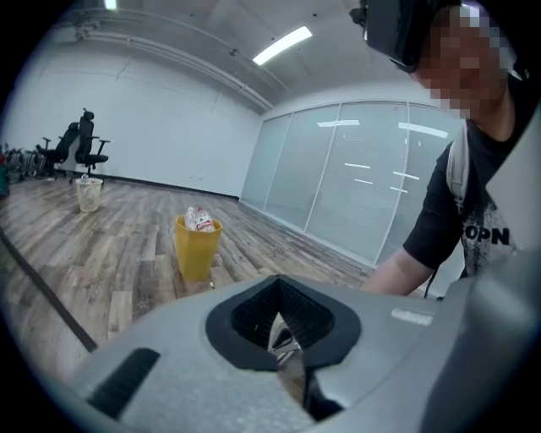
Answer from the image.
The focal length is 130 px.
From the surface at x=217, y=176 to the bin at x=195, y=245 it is 3.00 meters.
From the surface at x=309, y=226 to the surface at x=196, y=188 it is 2.70 meters.
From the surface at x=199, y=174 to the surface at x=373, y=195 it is 3.43 meters.
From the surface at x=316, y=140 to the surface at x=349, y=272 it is 2.07 meters.
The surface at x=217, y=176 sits 3.03 meters from the camera.
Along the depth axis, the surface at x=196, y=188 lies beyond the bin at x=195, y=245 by 2.30 meters.
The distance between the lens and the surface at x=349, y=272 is 1.11 meters.
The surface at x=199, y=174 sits 2.73 meters from the camera.
